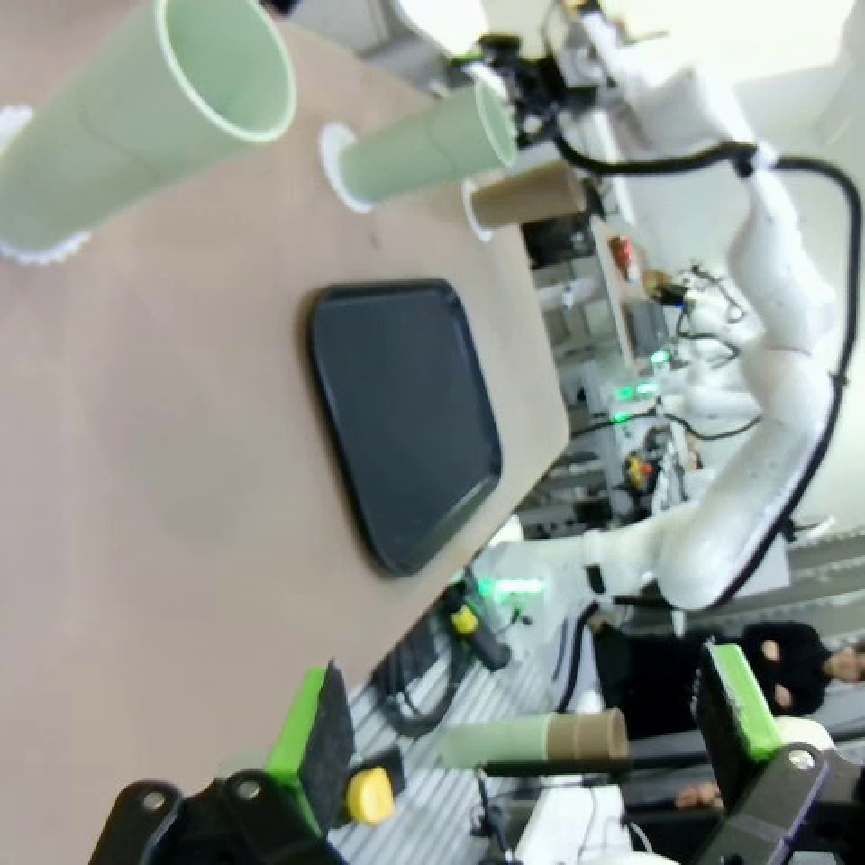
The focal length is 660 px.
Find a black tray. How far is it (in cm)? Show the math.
Pixel: (393, 352)
Edges: (372, 285), (446, 541)
Size in pixels = sqrt((446 - 372)^2 + (541 - 285)^2) = 266 px
Actual size: about 26.2 cm
Distance from the camera = focal length * actual size / size in pixels = 660 * 26.2 / 266 = 65.0 cm
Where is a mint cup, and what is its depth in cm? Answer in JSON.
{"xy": [177, 94], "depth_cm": 20.1}
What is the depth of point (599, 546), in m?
1.06
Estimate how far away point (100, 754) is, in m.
0.27
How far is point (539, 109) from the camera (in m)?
0.72
